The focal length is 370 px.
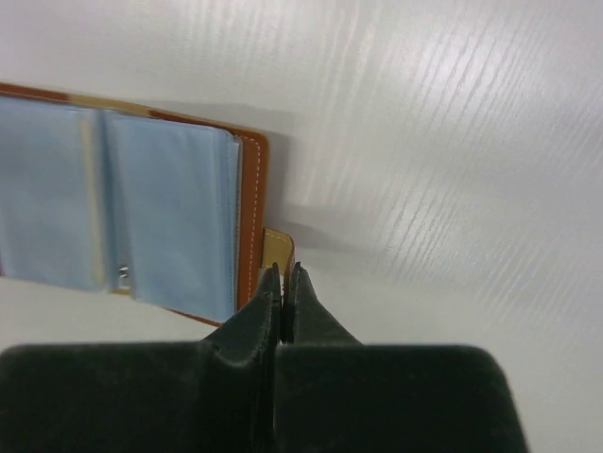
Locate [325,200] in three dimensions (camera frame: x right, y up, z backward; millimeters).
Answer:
(11, 12, -174)

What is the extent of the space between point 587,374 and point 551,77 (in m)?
0.157

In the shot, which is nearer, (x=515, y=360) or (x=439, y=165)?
(x=439, y=165)

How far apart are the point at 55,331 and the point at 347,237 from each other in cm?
18.4

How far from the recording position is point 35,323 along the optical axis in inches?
8.67

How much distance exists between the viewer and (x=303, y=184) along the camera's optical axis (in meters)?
0.173

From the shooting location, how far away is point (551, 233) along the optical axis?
16.9 centimetres

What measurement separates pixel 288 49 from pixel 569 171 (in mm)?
132

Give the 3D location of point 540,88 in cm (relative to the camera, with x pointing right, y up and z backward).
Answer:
(9.7, 5.6, -14.9)

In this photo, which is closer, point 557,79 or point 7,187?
point 557,79

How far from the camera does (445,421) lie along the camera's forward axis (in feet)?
0.098

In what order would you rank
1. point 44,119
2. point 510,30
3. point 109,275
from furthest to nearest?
point 109,275
point 44,119
point 510,30

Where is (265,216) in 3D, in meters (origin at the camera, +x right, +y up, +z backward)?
(-0.018, 0.005, -0.180)

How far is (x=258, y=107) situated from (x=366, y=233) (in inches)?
2.99

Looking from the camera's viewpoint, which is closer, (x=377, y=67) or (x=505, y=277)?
(x=377, y=67)

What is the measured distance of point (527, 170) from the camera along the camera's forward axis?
6.32 inches

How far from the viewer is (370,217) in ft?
0.576

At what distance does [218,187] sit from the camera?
0.156 m

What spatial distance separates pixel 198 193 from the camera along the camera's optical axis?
6.27 inches

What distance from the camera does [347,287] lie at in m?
0.190

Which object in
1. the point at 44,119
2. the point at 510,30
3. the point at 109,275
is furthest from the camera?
the point at 109,275

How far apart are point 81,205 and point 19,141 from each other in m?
0.041

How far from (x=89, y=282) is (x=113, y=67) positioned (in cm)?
10.5
